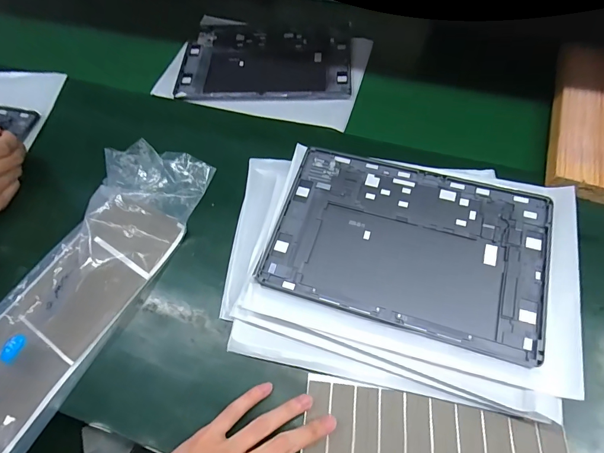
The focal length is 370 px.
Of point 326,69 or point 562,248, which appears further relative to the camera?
point 326,69

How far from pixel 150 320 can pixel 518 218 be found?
383 millimetres

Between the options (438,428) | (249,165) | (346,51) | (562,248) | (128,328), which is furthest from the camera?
(346,51)

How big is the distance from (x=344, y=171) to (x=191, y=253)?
19.2 cm

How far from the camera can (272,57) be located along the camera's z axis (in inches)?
22.74

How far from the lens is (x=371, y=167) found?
41.1cm

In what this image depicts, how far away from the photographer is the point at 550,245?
347 mm

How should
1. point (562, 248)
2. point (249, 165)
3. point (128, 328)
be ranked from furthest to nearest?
point (249, 165), point (128, 328), point (562, 248)

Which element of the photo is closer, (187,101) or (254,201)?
(254,201)

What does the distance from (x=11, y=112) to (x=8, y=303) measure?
0.978 ft

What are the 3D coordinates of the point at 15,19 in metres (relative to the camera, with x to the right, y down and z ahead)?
(-0.944, -0.683, 1.232)

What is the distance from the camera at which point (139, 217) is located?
415mm

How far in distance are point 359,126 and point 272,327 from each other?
0.290 meters

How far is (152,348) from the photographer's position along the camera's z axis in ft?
1.226

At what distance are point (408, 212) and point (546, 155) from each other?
0.204m

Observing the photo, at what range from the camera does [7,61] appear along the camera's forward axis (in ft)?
4.234

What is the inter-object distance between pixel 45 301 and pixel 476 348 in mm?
410

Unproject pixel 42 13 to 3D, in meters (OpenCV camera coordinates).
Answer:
(-0.866, -0.709, 1.247)

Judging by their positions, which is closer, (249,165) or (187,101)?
(249,165)

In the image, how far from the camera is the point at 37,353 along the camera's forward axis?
0.352 meters

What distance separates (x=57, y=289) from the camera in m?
0.375

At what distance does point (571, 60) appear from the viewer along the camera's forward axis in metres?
0.495

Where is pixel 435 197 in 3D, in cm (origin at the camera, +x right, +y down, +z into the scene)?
(13.9, -3.0, 38.9)
